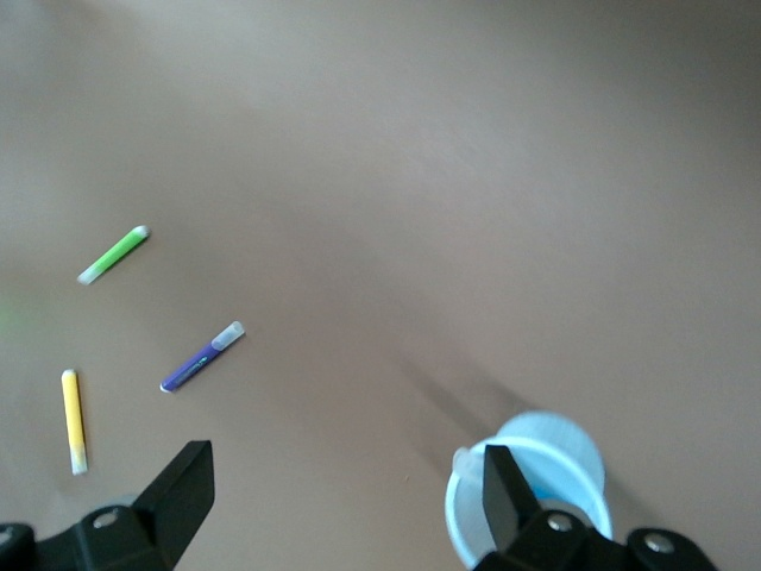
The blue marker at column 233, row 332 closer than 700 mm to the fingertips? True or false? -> True.
